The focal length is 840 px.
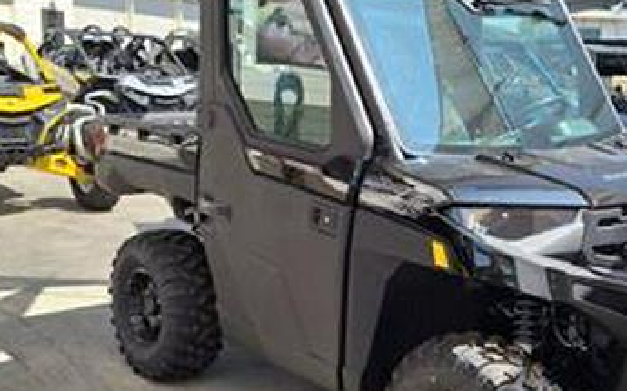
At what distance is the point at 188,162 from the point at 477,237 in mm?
1577

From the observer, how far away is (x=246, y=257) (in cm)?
311

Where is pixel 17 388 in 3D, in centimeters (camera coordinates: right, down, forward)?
(-126, 82, 380)

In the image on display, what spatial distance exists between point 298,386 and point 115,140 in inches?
58.9

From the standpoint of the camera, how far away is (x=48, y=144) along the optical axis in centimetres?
695

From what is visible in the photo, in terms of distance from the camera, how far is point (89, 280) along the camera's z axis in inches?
213

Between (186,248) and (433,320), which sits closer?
(433,320)

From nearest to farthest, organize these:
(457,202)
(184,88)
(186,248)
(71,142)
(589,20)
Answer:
1. (457,202)
2. (186,248)
3. (71,142)
4. (184,88)
5. (589,20)

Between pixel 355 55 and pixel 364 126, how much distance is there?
0.24 m

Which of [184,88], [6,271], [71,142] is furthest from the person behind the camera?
[184,88]

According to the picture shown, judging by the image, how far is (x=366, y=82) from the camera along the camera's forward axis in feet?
8.68

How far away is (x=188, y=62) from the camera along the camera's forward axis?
45.2ft

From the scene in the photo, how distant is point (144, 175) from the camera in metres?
3.95

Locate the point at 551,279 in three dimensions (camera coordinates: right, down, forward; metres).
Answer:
(0.66, 0.23, 2.29)

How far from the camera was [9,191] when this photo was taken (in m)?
8.48

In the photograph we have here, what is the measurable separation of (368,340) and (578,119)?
1.16m

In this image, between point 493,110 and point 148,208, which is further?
point 148,208

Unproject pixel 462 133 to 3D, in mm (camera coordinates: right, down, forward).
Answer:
(495, -205, 2739)

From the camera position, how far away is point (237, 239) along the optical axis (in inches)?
124

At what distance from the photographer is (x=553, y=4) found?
324 cm

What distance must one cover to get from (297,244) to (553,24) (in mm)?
1354

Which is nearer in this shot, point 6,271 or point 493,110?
point 493,110

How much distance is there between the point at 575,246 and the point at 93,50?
11.9 metres
